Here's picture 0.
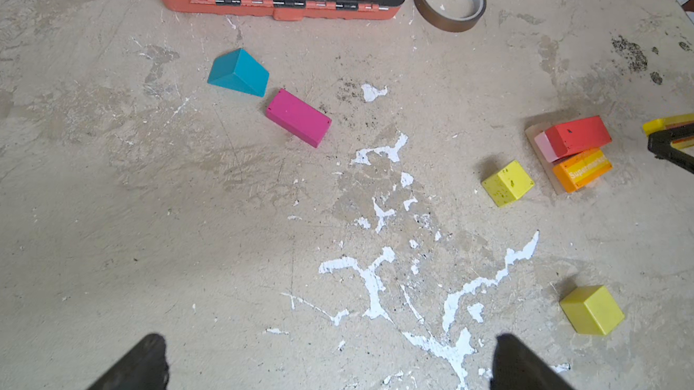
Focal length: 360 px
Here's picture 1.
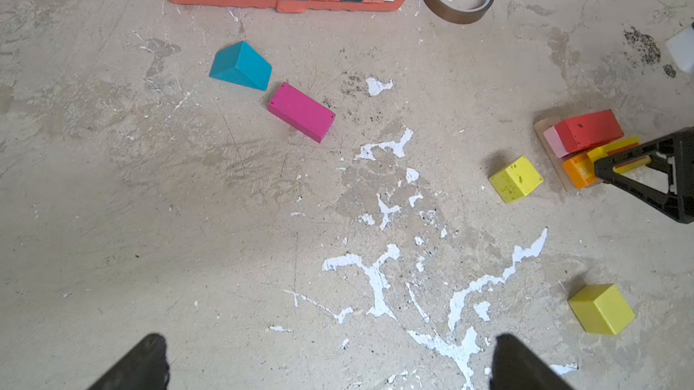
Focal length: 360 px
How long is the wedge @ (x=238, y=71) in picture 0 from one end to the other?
About 2.2 inches
